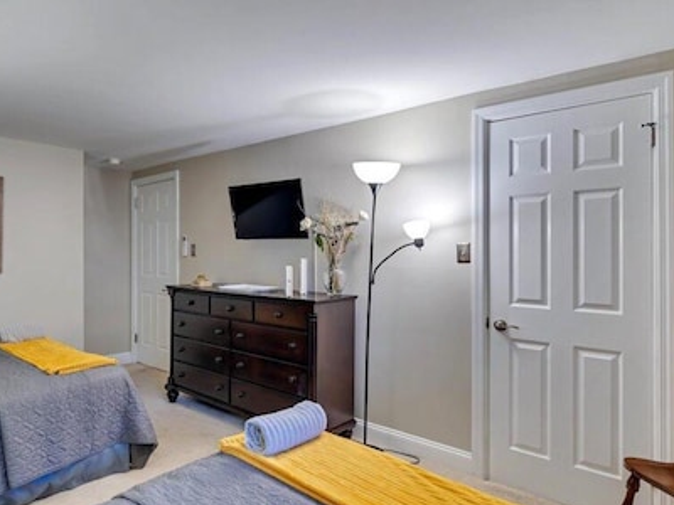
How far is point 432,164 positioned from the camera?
10.5 feet

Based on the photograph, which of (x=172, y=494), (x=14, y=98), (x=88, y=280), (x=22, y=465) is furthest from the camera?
(x=88, y=280)

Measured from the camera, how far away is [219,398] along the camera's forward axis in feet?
12.1

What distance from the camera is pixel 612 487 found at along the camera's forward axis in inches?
105

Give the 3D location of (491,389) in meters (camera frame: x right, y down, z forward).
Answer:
(0.87, 0.79, 2.99)

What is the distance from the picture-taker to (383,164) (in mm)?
3077

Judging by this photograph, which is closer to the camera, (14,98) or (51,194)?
(14,98)

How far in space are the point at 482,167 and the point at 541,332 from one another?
3.21ft

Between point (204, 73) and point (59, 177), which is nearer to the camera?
point (204, 73)

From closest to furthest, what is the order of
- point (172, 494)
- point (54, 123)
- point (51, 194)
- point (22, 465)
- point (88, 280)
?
point (172, 494) → point (22, 465) → point (54, 123) → point (51, 194) → point (88, 280)

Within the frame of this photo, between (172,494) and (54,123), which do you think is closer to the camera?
(172,494)

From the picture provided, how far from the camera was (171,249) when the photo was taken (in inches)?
196

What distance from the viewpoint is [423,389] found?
10.6 ft

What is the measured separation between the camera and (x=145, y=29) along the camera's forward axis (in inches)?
77.2

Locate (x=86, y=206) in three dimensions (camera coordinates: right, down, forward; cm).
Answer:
(-274, -51, 499)

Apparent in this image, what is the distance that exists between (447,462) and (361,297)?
1162 mm

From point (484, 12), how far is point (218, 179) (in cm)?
299

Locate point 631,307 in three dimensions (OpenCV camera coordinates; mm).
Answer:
(1394, 264, 2606)

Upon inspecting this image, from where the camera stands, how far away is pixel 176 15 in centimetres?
186

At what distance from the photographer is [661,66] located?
2524 mm

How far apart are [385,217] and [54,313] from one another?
303 cm

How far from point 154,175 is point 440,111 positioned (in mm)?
3267

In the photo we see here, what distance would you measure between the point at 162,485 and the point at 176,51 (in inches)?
72.5
